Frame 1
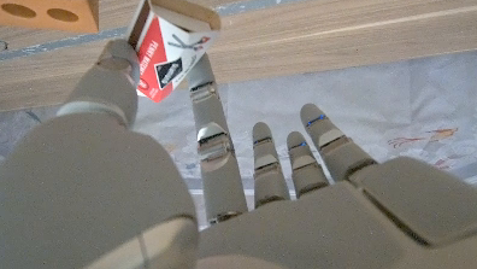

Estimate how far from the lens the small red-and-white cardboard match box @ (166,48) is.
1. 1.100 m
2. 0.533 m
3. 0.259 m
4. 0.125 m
4
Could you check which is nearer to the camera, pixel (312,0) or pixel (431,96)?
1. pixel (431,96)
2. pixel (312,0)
2
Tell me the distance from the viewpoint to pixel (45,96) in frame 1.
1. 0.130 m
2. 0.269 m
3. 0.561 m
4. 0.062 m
3
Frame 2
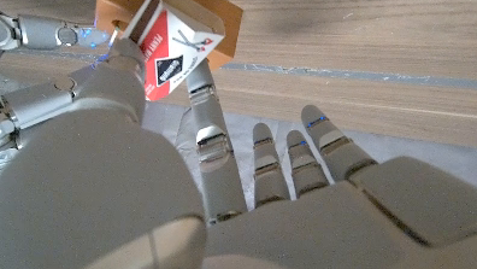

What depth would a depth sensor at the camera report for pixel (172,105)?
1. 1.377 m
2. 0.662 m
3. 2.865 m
2
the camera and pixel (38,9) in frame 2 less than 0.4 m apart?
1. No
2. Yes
2
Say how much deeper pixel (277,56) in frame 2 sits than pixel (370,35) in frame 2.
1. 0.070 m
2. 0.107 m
1
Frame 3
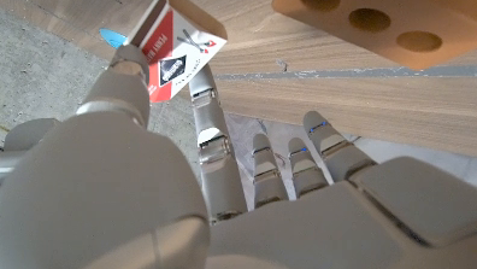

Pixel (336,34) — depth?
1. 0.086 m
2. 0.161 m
2
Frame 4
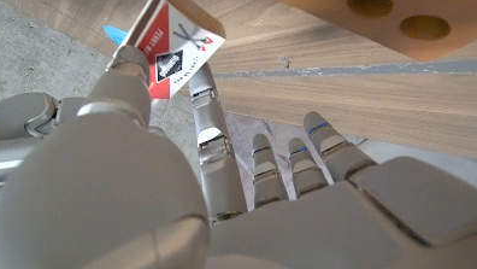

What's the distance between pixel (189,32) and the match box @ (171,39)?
0.009 m
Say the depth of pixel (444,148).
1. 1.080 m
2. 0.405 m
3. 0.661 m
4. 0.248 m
2
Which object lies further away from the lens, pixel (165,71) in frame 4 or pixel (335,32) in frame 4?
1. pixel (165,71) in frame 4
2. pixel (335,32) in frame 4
2
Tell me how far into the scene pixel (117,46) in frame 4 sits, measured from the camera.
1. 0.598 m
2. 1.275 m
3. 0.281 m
1
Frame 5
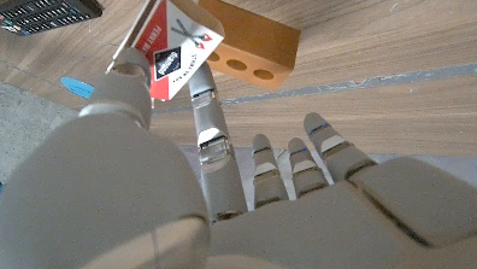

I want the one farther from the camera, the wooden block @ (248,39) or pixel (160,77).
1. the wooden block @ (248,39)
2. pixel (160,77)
1
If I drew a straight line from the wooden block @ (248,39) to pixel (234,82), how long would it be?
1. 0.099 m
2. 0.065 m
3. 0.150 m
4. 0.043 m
3
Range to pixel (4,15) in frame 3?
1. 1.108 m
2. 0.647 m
2
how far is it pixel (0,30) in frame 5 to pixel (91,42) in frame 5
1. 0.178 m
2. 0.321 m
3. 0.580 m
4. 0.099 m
1
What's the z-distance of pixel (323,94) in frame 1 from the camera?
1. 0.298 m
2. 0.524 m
2
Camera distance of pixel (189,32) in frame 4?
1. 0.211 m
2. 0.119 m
2
